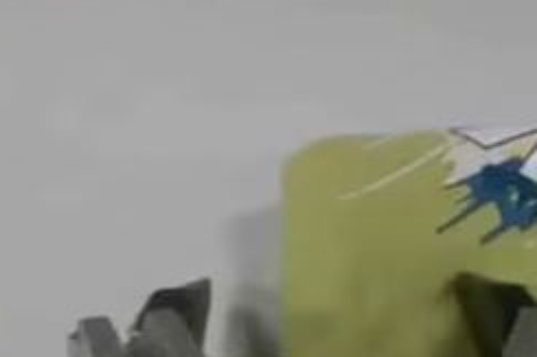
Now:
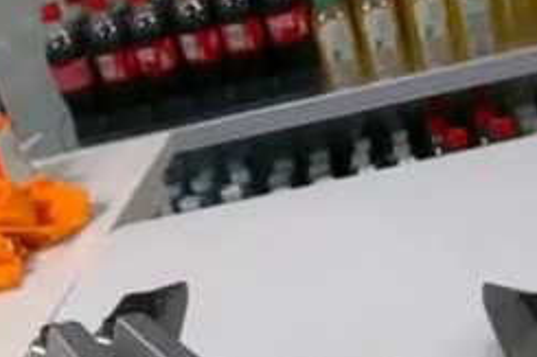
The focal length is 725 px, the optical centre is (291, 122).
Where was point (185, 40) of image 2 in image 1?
out of view
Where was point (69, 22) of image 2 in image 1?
out of view
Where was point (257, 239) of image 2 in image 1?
out of view
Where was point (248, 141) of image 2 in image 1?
out of view
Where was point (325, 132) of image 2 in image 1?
out of view
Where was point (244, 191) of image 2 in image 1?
out of view
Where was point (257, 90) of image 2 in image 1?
out of view
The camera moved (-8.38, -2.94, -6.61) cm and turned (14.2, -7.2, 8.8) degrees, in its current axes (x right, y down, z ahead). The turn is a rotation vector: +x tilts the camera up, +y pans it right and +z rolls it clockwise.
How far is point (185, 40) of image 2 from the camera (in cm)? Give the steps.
Match in image 1: out of view, so can't triangulate
Depth ≈ 112.3 cm
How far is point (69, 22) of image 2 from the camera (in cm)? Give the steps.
Match in image 1: out of view, so can't triangulate
Depth ≈ 114.0 cm
